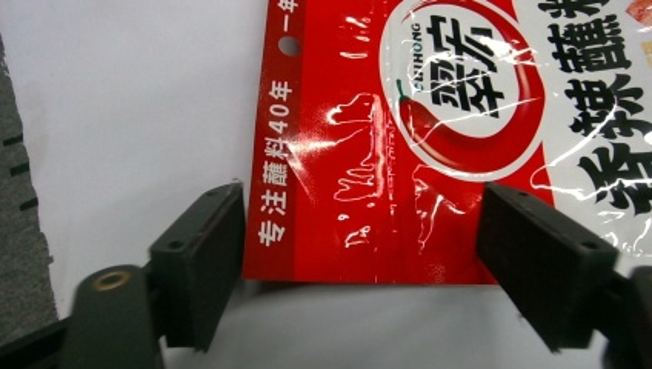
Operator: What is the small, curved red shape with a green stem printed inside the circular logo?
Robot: A chili pepper
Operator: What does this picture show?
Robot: A shiny red and white packet with Chinese writing lies on a white surface, with black gripper fingers on either side of its lower part.
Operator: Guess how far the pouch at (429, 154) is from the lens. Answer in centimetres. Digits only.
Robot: 11.5
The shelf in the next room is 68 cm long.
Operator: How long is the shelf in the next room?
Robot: 68 cm
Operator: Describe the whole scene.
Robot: Two black gripper fingers reach in from the bottom of the view, on either side of the end of a glossy red and white packet printed with Chinese characters. The packet lies on a plain white surface. A strip of dark grey shows along the left edge of the view.
